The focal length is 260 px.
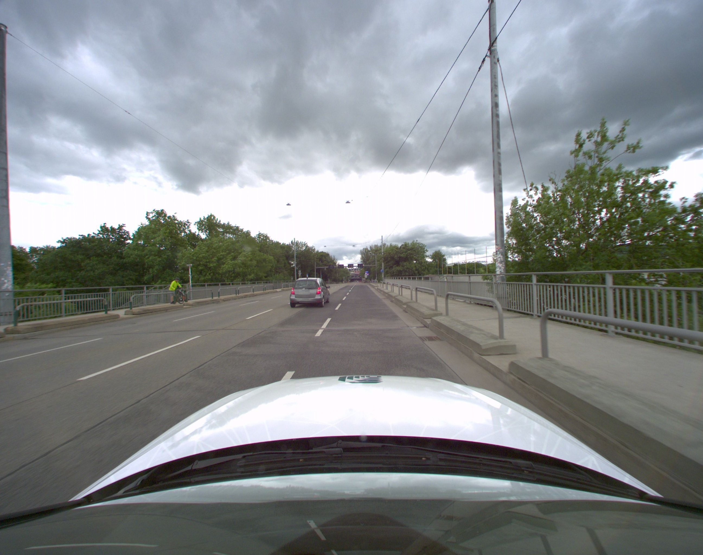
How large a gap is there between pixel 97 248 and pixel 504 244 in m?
49.4

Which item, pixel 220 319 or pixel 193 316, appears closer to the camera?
pixel 220 319

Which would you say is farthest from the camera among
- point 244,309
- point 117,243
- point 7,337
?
point 117,243

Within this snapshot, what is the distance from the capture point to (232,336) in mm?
6948

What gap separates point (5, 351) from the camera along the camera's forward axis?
6375 millimetres

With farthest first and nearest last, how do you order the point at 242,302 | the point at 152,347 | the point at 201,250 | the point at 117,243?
the point at 117,243 > the point at 201,250 > the point at 242,302 > the point at 152,347

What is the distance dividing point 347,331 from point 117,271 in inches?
1965

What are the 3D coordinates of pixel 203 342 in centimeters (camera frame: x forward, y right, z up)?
(632, -367, -159)

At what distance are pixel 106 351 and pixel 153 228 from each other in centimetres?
4361

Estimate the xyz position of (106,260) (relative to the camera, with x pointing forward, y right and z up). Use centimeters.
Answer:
(3676, -3485, 219)

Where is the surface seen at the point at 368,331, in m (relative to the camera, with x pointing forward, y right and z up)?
(7.36, 0.36, -1.55)

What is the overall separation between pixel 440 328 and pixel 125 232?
174 feet

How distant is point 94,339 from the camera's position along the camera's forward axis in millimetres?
7443

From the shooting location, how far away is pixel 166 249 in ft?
138

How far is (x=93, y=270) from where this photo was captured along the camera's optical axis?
34.2 metres

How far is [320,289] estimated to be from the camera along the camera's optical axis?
44.0 feet

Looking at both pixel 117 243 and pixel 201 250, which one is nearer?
pixel 201 250

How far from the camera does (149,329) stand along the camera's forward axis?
8712 millimetres

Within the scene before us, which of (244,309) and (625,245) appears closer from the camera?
(625,245)

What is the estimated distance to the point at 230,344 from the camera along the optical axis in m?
6.16

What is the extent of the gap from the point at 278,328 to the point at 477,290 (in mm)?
8367

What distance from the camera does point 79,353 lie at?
19.1 ft

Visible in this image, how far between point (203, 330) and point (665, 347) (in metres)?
12.1
